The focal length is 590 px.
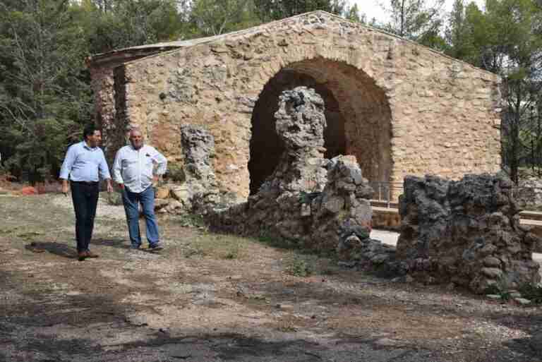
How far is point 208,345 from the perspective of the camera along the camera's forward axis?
345 centimetres

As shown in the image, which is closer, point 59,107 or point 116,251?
point 116,251

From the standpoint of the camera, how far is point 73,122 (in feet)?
79.8

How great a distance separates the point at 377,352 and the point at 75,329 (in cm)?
188

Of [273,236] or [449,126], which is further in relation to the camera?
[449,126]

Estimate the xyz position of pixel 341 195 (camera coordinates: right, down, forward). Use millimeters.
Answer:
(893, 178, 7469)

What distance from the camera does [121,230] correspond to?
9469mm

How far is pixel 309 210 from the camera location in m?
7.83

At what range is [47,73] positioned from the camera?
81.8 ft

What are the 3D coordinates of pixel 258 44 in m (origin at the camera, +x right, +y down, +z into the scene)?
(-0.29, -3.19, 13.84)

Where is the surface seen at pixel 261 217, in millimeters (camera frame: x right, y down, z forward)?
(-142, 545, 8820)

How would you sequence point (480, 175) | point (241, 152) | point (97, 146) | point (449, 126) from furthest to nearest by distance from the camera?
point (449, 126) → point (241, 152) → point (97, 146) → point (480, 175)

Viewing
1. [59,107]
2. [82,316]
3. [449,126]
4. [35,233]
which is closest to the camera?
[82,316]

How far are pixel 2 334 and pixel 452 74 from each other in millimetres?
14703

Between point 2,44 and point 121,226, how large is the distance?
18078 millimetres

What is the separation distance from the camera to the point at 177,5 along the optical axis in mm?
36719

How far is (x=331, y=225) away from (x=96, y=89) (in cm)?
1259

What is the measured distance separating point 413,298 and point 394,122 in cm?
1113

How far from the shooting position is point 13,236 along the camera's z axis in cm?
833

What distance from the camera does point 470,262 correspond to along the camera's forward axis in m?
5.14

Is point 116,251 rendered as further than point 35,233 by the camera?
No

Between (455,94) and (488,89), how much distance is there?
1131 millimetres

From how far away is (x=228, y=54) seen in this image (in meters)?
13.5
